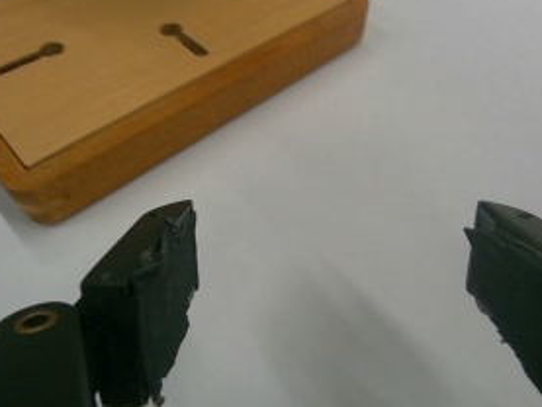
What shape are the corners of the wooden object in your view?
The corners of the wooden object are rounded.
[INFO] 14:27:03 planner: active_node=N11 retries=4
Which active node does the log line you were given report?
Node N11
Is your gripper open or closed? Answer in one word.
Open
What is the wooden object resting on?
A white surface
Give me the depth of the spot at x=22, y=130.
The estimated depth of the spot at x=22, y=130 from the camera is 148 millimetres.
